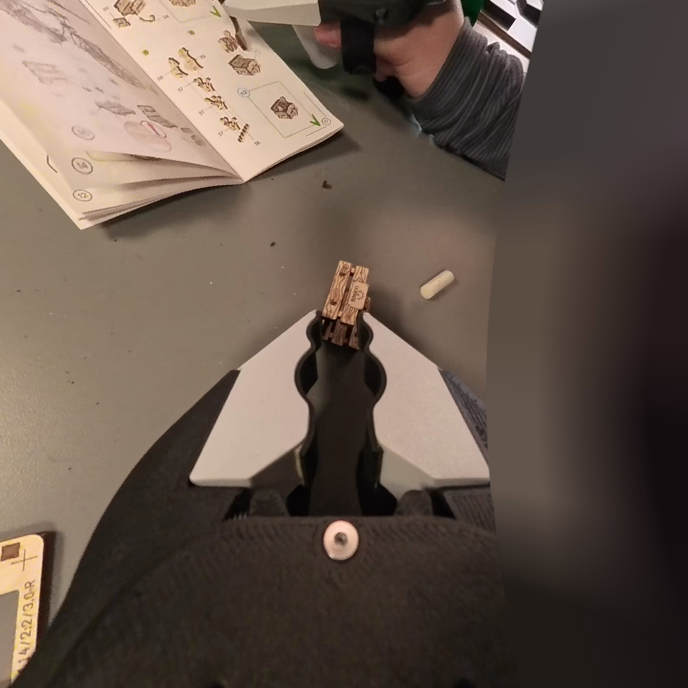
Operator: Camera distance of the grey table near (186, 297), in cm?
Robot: I'd say 14.2 cm.
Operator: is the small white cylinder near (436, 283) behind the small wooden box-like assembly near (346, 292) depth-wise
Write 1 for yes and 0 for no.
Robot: 1
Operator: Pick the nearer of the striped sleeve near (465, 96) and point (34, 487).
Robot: It looks like point (34, 487) is nearer.
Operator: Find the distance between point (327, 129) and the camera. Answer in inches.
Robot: It's 8.2 in away.
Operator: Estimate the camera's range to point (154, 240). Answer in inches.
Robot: Approximately 5.8 in.
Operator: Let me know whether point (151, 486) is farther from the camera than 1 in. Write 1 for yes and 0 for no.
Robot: 1
